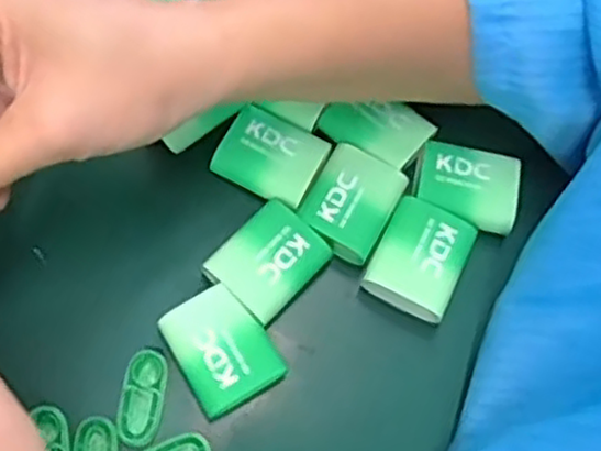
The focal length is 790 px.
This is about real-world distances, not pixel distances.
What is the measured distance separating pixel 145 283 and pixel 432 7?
6.47 inches

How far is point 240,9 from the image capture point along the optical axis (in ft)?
0.865

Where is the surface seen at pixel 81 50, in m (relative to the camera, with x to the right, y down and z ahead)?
(-0.067, -0.053, 0.235)

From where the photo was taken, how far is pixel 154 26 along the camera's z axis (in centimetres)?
24.5

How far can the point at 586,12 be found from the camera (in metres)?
0.287

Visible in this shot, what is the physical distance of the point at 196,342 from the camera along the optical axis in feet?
0.990

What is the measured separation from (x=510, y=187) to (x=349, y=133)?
7.2cm

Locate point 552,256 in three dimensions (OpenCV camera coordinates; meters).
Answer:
(0.085, 0.010, 0.272)

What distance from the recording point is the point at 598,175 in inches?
9.91

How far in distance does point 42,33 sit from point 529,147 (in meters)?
0.207

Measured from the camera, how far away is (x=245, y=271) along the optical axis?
31.2cm

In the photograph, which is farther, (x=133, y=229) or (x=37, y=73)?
(x=133, y=229)

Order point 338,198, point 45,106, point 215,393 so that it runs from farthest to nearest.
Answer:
point 338,198
point 215,393
point 45,106

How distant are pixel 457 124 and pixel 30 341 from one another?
20.2 centimetres

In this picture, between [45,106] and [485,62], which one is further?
[485,62]

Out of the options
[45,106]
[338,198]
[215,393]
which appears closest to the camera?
[45,106]

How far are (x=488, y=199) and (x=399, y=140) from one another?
0.146ft

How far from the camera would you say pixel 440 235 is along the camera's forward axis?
324 mm

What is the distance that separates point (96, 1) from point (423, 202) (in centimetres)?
15.9

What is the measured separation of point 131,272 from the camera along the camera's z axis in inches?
13.32

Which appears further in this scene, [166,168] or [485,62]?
[166,168]

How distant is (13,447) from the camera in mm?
211

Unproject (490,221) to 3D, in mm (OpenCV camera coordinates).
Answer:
(79, -2, 334)
